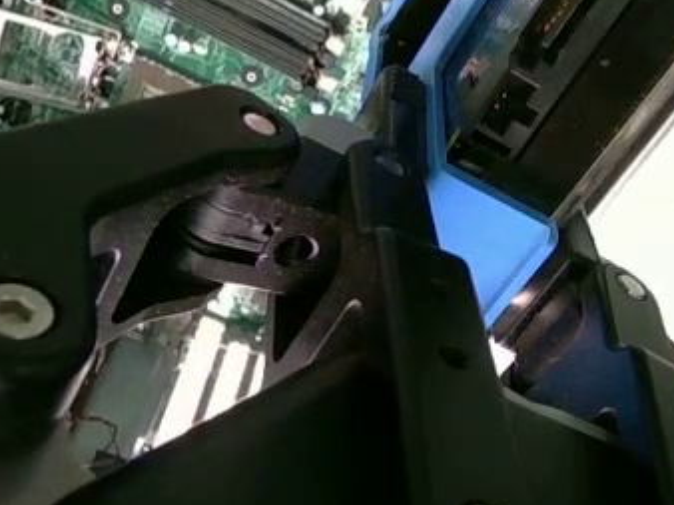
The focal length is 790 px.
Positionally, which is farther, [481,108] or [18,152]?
[481,108]

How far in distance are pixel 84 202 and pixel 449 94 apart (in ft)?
0.273

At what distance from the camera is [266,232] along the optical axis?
10.9 cm

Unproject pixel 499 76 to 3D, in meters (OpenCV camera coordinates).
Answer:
(0.028, -0.030, 0.131)

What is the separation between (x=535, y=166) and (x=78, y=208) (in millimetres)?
81

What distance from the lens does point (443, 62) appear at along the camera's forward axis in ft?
0.512

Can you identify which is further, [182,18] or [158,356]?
[158,356]

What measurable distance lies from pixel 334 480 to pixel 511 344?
7.0 centimetres

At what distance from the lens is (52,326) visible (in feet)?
0.230

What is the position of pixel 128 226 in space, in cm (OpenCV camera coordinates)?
(-2.3, -0.3, 9.1)

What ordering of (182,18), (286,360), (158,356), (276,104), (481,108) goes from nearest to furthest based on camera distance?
(286,360), (481,108), (182,18), (276,104), (158,356)

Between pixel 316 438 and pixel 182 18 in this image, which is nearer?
pixel 316 438

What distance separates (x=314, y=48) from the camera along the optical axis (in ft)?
1.317

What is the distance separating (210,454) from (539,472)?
0.035m

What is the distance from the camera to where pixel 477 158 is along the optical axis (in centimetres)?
13.6

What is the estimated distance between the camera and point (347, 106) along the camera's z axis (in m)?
0.423

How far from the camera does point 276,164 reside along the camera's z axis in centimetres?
10.7

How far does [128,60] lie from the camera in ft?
1.390

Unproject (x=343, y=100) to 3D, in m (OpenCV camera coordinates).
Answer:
(0.004, -0.081, 0.421)

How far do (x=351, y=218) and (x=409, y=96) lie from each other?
0.156 ft

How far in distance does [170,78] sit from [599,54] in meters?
0.334

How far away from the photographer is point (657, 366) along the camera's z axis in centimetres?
10.0

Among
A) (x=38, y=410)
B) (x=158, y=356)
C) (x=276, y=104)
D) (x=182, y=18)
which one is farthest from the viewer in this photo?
(x=158, y=356)
